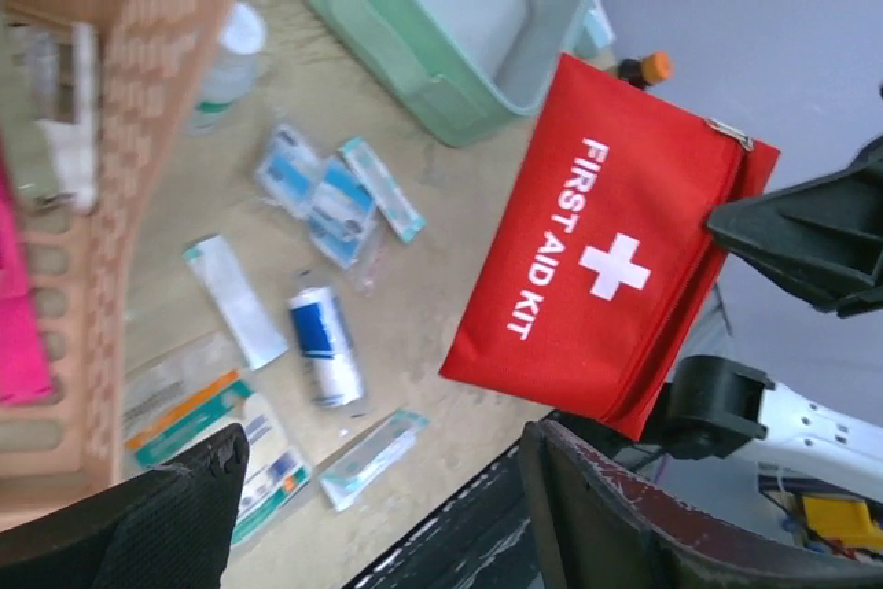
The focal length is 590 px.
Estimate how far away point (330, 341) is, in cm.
39.8
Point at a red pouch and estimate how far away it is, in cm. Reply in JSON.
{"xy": [604, 260], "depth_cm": 31.5}
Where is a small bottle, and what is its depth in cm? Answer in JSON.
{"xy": [230, 78], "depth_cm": 32.2}
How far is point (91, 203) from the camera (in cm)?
31.4
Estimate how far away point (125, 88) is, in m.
0.275
